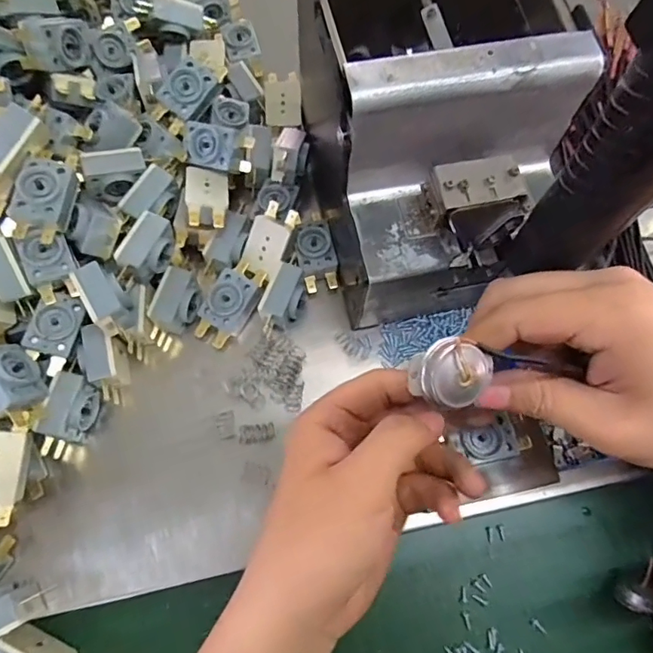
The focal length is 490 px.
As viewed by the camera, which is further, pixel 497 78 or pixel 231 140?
pixel 231 140

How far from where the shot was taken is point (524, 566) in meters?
0.31

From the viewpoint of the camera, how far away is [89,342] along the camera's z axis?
11.71 inches

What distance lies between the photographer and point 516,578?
0.994 feet

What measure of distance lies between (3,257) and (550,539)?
0.38 meters

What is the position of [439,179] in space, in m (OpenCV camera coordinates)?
(0.057, -0.074, 0.246)

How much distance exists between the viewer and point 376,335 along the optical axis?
0.33m

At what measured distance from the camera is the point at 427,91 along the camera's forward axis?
8.59 inches

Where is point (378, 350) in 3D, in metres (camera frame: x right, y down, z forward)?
(0.034, 0.016, 0.324)

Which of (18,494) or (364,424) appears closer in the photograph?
(364,424)

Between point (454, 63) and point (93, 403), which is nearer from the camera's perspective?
point (454, 63)

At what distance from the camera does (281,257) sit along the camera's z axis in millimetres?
320

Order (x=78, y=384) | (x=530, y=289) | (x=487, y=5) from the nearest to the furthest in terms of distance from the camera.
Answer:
(x=530, y=289)
(x=78, y=384)
(x=487, y=5)

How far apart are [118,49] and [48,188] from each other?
137 mm

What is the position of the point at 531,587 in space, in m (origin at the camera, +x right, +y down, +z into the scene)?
(0.126, 0.161, 0.301)

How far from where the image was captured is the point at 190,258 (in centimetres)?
33.3

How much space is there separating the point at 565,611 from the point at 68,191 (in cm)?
39.1

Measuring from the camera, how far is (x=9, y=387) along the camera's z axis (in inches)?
10.32

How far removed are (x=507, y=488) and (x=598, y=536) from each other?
93 millimetres

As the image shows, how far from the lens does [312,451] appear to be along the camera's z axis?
0.22 m

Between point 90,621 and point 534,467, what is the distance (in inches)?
10.98

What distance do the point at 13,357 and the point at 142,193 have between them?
0.12 metres

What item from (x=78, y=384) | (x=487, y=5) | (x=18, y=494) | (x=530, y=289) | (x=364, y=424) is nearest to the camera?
(x=530, y=289)
